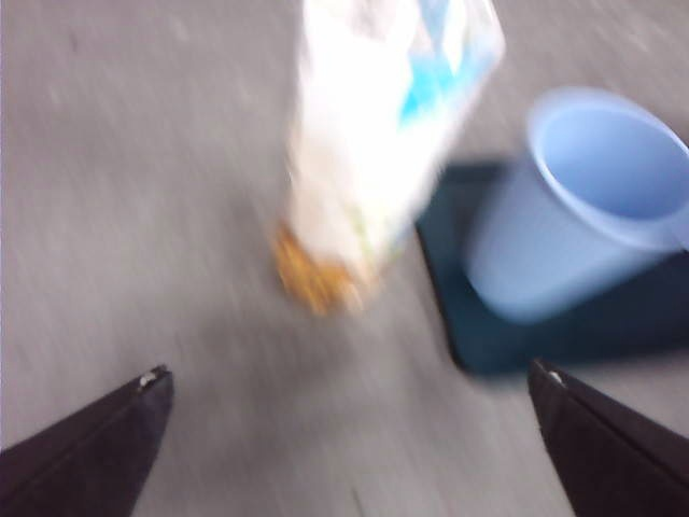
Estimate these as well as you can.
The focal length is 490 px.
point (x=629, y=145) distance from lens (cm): 24.6
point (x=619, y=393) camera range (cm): 28.3
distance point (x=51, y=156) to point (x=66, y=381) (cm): 14.6
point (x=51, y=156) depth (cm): 30.2
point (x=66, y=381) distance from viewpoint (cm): 23.9
